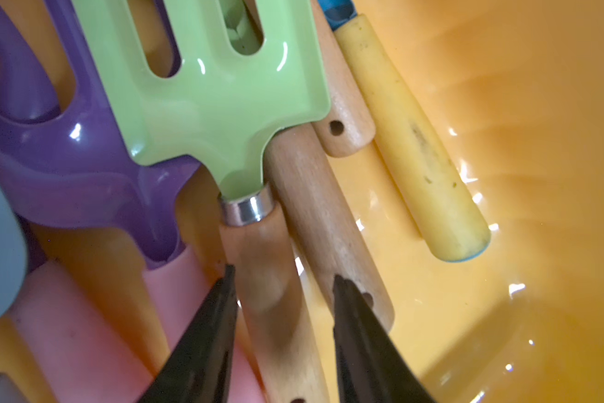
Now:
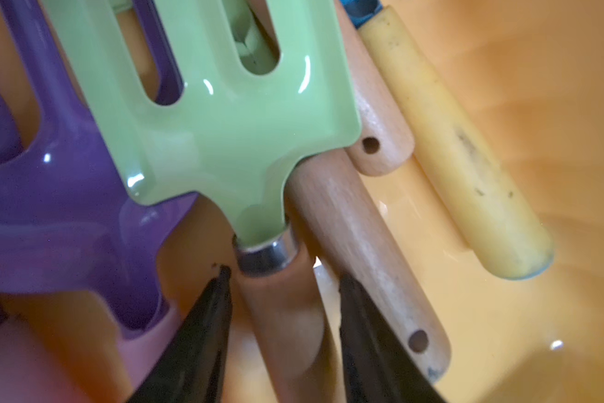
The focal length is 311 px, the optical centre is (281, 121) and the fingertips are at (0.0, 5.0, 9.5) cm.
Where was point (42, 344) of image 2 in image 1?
[76, 284]
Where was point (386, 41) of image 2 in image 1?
[357, 43]
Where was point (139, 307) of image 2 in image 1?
[160, 246]
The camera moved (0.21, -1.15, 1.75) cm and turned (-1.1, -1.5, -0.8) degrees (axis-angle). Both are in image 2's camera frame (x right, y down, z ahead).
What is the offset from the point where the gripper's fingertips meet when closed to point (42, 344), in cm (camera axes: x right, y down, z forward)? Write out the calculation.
Same point in image 1: (76, 284)
Lens distortion: small
Corrected for the turn = (76, 284) rotated by (1.1, 1.5, 0.8) degrees = (87, 271)
Parallax in y = 271 - 344 = -73 px
Pixels from centre = 271 - 121 = 150 px
Depth = (focal length * move down - pixels from centre * move ahead) / parallax = (311 * (-1.15) - 150 * 1.75) / (-73) = (-357.65 - 262.5) / (-73) = -620.15 / (-73) = 8.5 cm
Right of the camera ~ -6.6 cm
Down from the camera ~ 5.7 cm
From the fingertips = (right, down, depth) - fingertips = (-6.6, 5.7, 8.5) - (0.0, 5.0, 9.5) = (-6.6, 0.7, -1.0) cm
Would closing now pinch that exact spot? no
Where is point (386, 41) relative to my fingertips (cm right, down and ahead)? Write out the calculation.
Same point in image 1: (357, 43)
Lens distortion: small, but non-square pixels can throw off triangulation
Depth ~ 10.3 cm
Right of the camera ~ 3.5 cm
Down from the camera ~ -2.5 cm
From the fingertips = (right, down, depth) - fingertips = (3.5, -2.5, 10.3) - (0.0, 5.0, 9.5) = (3.5, -7.5, 0.8) cm
Would closing now pinch that exact spot? no
